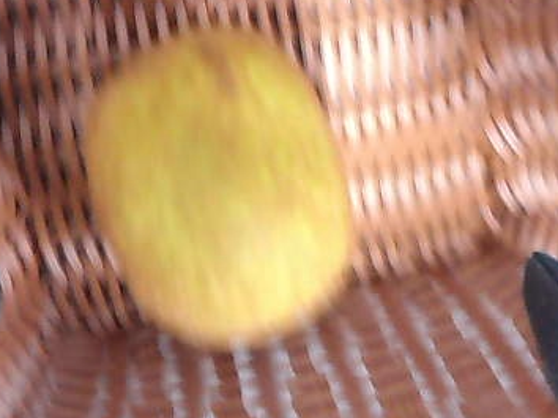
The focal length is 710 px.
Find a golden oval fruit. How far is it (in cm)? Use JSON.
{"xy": [218, 186], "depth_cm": 14.7}
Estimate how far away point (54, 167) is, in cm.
18.9
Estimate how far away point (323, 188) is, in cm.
14.9
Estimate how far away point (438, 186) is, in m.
0.20
